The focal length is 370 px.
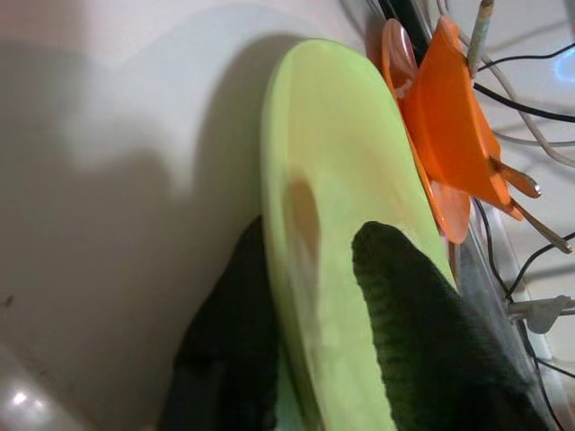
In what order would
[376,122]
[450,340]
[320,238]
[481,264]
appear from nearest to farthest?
[450,340]
[320,238]
[376,122]
[481,264]

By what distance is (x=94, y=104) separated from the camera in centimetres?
8.1

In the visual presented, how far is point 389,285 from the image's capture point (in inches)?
2.93

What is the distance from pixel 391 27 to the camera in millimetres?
295

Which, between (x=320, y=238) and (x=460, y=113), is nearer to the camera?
(x=320, y=238)

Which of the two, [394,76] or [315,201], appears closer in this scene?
[315,201]

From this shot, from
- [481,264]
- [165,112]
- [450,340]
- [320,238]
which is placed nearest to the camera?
[450,340]

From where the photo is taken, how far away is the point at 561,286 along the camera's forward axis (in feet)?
1.911

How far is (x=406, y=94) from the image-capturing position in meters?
0.296

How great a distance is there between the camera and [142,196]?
0.086 m

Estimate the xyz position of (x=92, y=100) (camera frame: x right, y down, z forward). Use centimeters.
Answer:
(-4.4, -2.7, 8.1)

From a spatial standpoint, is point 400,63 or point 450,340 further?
point 400,63

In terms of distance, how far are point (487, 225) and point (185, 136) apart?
1.840 feet

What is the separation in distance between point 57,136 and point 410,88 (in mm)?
285

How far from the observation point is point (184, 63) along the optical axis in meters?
0.107

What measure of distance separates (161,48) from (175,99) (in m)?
0.015

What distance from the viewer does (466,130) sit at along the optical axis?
0.253m

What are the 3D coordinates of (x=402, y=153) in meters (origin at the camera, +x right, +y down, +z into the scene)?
(0.074, -0.044, 0.240)

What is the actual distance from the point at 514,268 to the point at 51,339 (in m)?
0.648

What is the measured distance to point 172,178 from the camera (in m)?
0.093

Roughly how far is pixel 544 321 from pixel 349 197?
0.507m

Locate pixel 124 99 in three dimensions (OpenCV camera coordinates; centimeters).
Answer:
(-4.0, -3.0, 8.7)
